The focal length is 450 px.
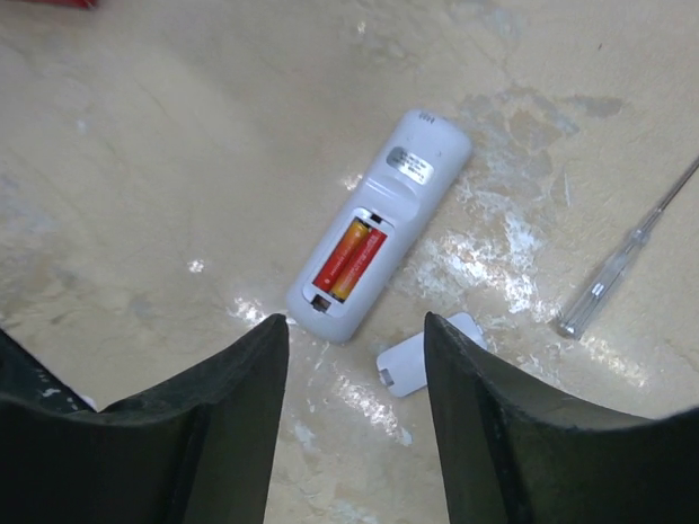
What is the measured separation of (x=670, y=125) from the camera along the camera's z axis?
0.805 feet

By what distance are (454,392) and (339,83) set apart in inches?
9.05

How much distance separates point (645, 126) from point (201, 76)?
0.900 ft

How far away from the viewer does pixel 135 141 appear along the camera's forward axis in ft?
0.979

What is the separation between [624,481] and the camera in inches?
1.69

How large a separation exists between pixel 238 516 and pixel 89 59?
33.3 centimetres

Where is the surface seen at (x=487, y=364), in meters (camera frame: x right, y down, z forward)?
(0.031, 0.023, 0.097)

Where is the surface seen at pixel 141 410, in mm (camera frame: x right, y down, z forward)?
(-33, 24, 70)

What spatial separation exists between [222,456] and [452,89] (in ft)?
0.816

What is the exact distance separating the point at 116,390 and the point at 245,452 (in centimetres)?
22.8

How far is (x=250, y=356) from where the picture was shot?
4.11 inches

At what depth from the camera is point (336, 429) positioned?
0.846 ft

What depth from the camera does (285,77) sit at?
0.286 m

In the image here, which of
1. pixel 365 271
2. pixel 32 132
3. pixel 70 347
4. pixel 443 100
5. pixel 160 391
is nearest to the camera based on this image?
pixel 160 391

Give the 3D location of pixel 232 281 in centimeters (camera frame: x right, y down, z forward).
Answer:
(-7.3, 1.2, 27.7)

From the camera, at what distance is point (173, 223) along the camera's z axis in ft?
0.945

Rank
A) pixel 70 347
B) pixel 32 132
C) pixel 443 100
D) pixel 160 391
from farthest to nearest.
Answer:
pixel 32 132 → pixel 70 347 → pixel 443 100 → pixel 160 391

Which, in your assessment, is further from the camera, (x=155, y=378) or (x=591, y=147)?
(x=155, y=378)

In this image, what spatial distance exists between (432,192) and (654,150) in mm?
129

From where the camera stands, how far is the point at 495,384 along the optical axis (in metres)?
0.085

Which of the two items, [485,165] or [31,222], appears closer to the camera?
[485,165]

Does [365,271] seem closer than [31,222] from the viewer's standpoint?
Yes

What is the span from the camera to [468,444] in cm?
9.0
